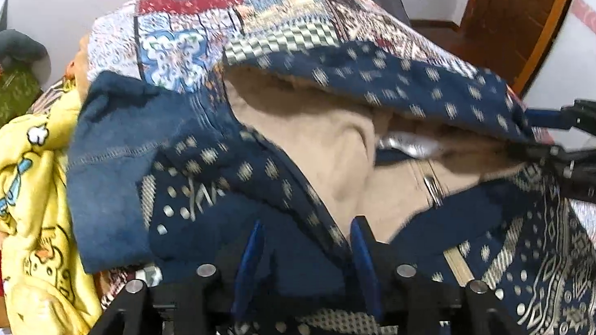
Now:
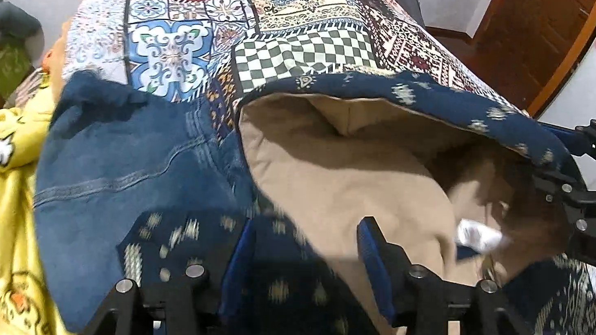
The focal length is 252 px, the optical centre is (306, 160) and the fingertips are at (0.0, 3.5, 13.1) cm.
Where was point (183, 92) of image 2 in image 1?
[187, 86]
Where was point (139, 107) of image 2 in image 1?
[152, 97]
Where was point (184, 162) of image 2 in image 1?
[189, 127]
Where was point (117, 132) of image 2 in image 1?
[135, 115]
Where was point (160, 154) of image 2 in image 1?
[170, 129]
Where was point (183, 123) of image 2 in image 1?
[187, 104]
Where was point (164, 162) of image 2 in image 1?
[174, 132]
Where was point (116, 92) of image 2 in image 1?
[134, 85]
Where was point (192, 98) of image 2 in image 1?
[194, 89]
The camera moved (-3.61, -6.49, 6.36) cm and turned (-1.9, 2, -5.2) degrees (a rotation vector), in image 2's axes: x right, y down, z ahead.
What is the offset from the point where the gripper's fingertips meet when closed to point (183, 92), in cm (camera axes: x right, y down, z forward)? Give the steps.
Match in image 1: (187, 86)
Lens distortion: too large to triangulate
Depth ≈ 29.6 cm
Right of the camera ≈ -16.4 cm
Down from the camera ≈ -9.0 cm
Offset = (right, down, depth) − fingertips = (-16.4, -9.0, 29.6) − (0.0, 3.5, 13.1) = (-16.4, -12.5, 16.5) cm
Would the fingertips close on that exact spot? no
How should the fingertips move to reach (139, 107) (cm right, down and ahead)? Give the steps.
Match in image 1: (152, 97)
Lens distortion: too large to triangulate
Depth ≈ 24.8 cm
Right of the camera ≈ -20.0 cm
Down from the camera ≈ -6.4 cm
Offset = (right, down, depth) − fingertips = (-20.0, -6.4, 24.8) − (0.0, 3.5, 13.1) = (-20.0, -9.9, 11.7) cm
Would the fingertips close on that exact spot? no
